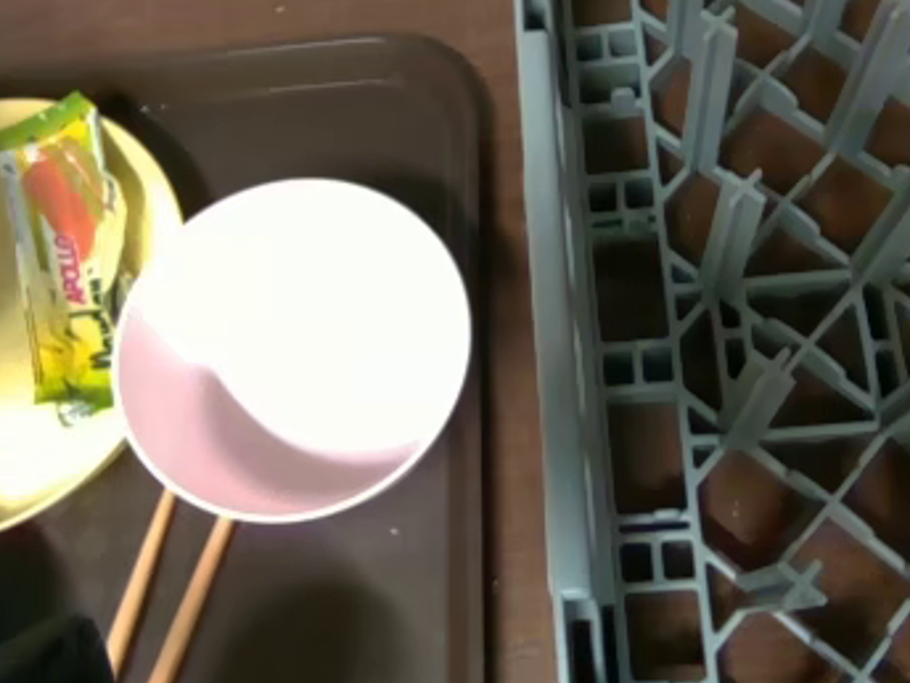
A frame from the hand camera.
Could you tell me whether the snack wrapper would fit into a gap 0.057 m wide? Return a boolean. true
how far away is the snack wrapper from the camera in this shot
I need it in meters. about 0.344 m
